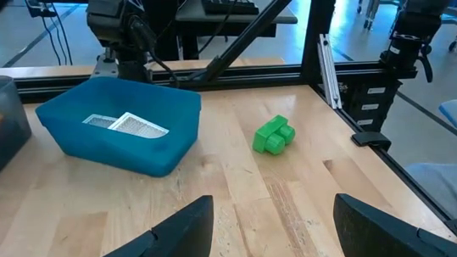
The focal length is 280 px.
Input: For my lab report, what is the width of the green plastic block near (275,135) in cm?
Output: 4.3 centimetres
